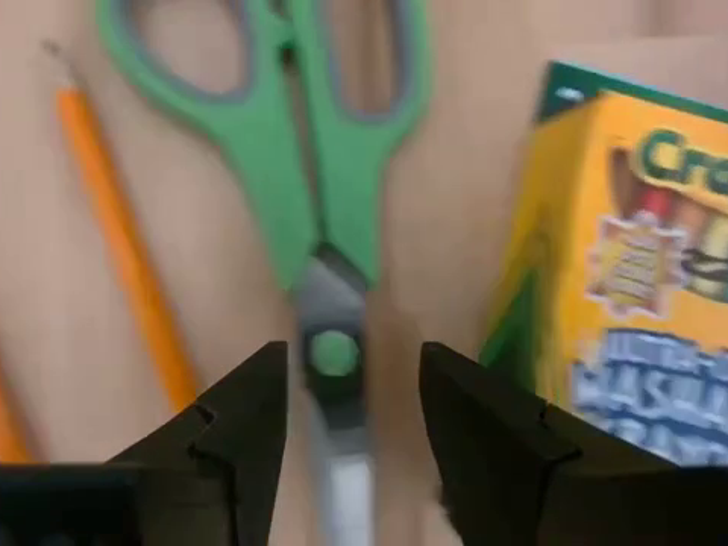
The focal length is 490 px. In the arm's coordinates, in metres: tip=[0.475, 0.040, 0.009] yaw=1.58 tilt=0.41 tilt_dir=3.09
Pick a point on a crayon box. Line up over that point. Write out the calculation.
Crayon box: pixel (645, 332)
Where the gripper would land: (359, 356)
Error right in the picture ~ 0.056 m
Error up in the picture ~ 0.006 m
Picture right, in the arm's axes = (cos(yaw), sin(yaw)) = (cos(1.58), sin(1.58)) = (-0.009, 1.000)
Picture up, in the arm's axes = (-sin(yaw), cos(yaw)) = (-1.000, -0.009)
Move = error right * picture right + error up * picture up = 0.056 * (-0.009, 1.000) + 0.006 * (-1.000, -0.009) = (-0.007, 0.056) m
Goal = tip + move = (0.475, 0.040) + (-0.007, 0.056) = (0.468, 0.096) m
Length of the move = sqrt((-0.007)**2 + 0.056**2) = 0.056 m
Lined up already (within 0.02 m)? 0.056 >= 0.02, so no
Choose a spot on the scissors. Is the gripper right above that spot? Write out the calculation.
Scissors: pixel (319, 226)
Where the gripper would land: (359, 356)
Error right in the picture ~ -0.009 m
Error up in the picture ~ 0.030 m
Picture right, in the arm's axes = (cos(yaw), sin(yaw)) = (cos(1.58), sin(1.58)) = (-0.009, 1.000)
Picture up, in the arm's axes = (-sin(yaw), cos(yaw)) = (-1.000, -0.009)
Move = error right * picture right + error up * picture up = -0.009 * (-0.009, 1.000) + 0.030 * (-1.000, -0.009) = (-0.030, -0.009) m
Goal = tip + move = (0.475, 0.040) + (-0.030, -0.009) = (0.445, 0.031) m
Length of the move = sqrt((-0.030)**2 + (-0.009)**2) = 0.031 m
Lined up (within 0.02 m)? 0.031 >= 0.02, so no
